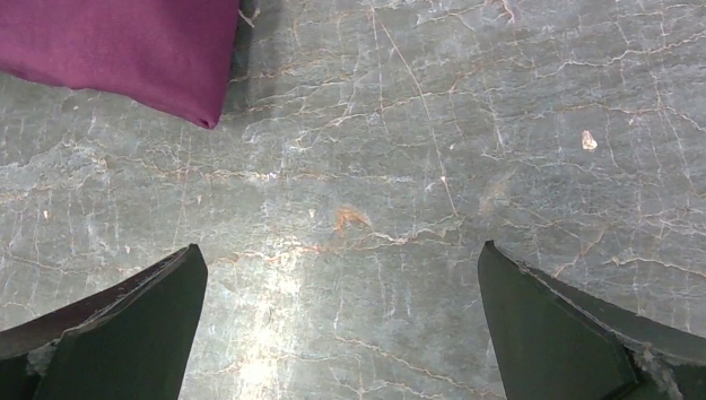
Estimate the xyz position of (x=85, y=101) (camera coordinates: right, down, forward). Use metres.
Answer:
(-0.181, -0.067, 0.325)

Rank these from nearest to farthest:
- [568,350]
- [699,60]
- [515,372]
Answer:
[568,350] → [515,372] → [699,60]

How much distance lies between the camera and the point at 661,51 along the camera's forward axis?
9.16 inches

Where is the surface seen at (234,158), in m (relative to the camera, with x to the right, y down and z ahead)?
(-0.070, -0.024, 0.287)

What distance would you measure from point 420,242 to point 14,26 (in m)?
0.238

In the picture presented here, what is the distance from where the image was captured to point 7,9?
0.829ft

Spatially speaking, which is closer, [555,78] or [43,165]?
[555,78]

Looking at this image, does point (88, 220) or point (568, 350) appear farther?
point (88, 220)

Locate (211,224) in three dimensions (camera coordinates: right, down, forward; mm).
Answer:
(-83, 14, 285)

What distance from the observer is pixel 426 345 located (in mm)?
242

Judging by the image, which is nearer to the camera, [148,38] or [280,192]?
[148,38]

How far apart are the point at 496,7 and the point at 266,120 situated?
14.0 cm

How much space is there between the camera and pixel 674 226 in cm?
22.1

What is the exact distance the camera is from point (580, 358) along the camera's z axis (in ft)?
0.286

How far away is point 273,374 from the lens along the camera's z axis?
26.1 centimetres

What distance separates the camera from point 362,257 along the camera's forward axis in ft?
0.845

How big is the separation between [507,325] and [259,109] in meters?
0.206

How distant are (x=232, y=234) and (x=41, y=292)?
0.143 meters

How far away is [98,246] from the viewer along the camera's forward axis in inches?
11.99

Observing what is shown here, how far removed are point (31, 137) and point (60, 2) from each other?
0.129 metres

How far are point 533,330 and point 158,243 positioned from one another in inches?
9.56

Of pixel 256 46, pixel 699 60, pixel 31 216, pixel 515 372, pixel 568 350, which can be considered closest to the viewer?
pixel 568 350

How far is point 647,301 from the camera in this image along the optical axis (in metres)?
0.219
